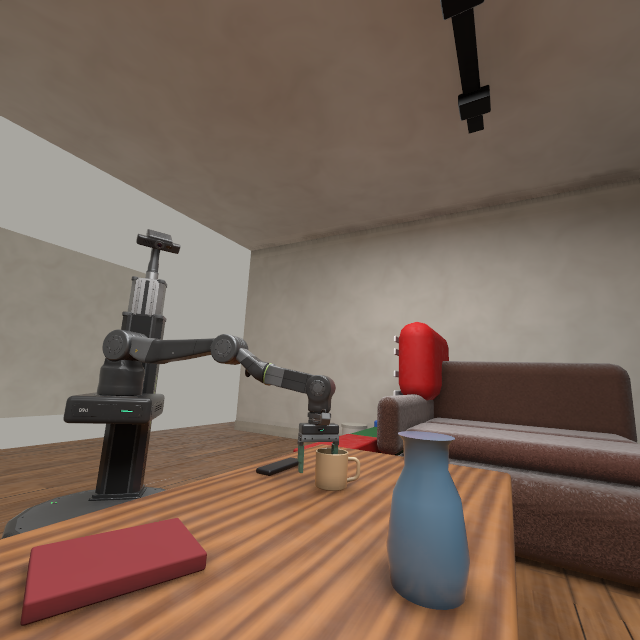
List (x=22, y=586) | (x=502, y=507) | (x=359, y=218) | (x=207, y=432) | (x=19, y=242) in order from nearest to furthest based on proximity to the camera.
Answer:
1. (x=22, y=586)
2. (x=502, y=507)
3. (x=359, y=218)
4. (x=207, y=432)
5. (x=19, y=242)

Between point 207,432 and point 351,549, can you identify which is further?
point 207,432

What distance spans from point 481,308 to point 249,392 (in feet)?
10.406

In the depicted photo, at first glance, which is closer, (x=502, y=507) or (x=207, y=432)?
(x=502, y=507)

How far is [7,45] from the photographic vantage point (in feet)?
6.700

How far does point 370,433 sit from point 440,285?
7.107 feet

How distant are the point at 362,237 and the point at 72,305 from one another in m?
4.934

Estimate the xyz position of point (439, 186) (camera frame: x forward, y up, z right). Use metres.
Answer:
(3.271, 1.314, 1.177)

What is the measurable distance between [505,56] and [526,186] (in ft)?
5.103

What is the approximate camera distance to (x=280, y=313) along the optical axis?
469.3 cm

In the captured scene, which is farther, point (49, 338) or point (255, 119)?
point (49, 338)

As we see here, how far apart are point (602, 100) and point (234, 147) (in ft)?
8.859

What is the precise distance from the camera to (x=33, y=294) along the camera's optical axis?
5.107 m

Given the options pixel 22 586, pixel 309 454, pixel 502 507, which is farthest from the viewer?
pixel 309 454

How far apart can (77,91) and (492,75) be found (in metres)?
2.817

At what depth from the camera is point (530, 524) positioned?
1440mm

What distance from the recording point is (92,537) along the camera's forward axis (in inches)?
21.76

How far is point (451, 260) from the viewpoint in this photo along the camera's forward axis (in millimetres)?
3677

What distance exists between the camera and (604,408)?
2.184 meters

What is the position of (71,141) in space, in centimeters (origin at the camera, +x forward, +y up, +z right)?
(288.1, 154.8, -215.5)

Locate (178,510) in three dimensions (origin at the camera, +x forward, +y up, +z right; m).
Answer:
(0.742, -0.425, -0.316)

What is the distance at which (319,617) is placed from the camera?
0.430m

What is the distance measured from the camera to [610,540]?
1.312m
